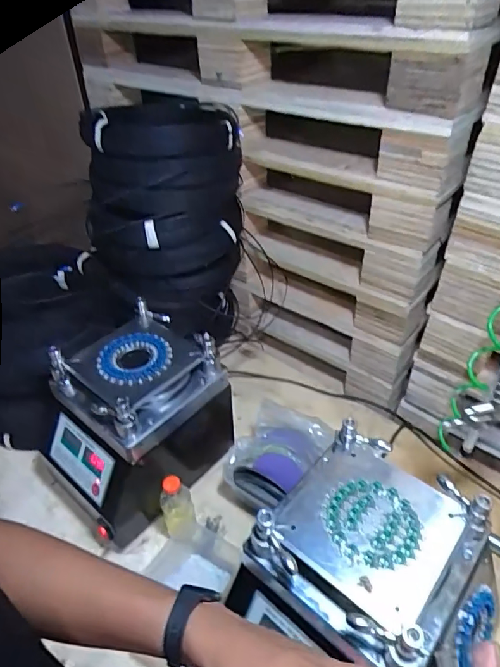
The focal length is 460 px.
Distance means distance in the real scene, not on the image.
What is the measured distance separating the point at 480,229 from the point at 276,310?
604 millimetres

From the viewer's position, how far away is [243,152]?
1.011 metres

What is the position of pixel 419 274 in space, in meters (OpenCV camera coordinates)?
(0.337, -0.117, 0.919)

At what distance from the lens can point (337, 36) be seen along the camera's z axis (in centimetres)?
79.3

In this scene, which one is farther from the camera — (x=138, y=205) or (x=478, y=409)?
(x=138, y=205)

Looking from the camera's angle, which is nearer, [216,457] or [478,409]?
[478,409]

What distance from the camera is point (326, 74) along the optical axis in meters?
0.936

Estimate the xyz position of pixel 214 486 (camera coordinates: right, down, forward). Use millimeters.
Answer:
(-68, 296, 894)

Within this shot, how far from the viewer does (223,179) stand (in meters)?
0.919

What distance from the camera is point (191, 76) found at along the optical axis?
3.407 ft

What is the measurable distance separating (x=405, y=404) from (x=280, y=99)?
0.734m

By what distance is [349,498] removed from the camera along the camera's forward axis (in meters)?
0.556

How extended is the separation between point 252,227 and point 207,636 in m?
0.933

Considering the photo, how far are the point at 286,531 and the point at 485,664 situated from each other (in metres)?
0.250

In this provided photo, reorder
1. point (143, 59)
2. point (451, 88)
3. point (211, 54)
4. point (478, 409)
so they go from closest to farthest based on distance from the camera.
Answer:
point (478, 409) → point (451, 88) → point (211, 54) → point (143, 59)

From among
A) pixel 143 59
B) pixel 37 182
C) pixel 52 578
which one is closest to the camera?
pixel 52 578

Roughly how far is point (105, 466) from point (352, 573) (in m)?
0.416

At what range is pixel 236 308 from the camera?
4.331ft

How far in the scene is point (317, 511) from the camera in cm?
54.7

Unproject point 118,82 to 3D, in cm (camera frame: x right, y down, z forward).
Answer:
(-34.1, -64.9, 119.2)

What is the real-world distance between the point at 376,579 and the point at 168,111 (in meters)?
1.043

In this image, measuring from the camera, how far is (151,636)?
37.4cm

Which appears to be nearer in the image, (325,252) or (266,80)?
(266,80)
